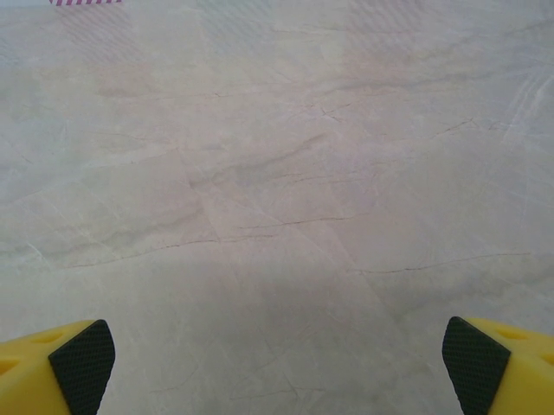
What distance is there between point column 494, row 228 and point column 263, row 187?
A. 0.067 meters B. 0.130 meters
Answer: B. 0.130 meters
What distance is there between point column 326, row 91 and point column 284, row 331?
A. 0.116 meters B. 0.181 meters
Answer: B. 0.181 meters
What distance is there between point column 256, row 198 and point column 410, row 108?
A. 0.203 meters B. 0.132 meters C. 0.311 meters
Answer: B. 0.132 meters
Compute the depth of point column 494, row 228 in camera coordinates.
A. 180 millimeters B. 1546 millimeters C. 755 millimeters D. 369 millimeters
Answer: A. 180 millimeters
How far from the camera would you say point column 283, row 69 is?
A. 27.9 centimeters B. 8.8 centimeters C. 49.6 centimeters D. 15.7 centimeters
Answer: A. 27.9 centimeters
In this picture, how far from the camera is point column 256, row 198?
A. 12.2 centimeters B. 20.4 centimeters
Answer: B. 20.4 centimeters
